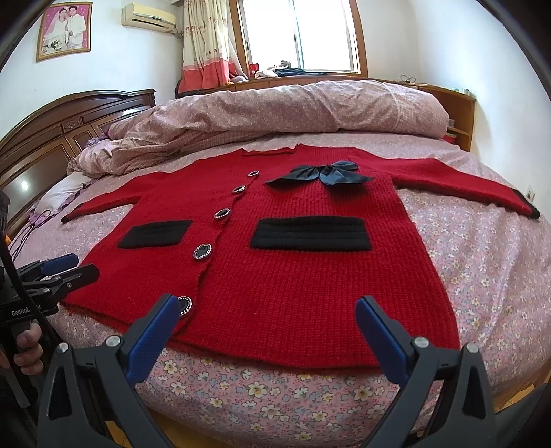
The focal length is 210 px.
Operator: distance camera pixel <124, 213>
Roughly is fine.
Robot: 35 cm
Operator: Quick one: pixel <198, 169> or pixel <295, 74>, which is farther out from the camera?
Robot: Pixel <295, 74>
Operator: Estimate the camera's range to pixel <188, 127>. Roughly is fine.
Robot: 55 cm
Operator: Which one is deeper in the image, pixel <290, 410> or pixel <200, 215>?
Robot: Pixel <200, 215>
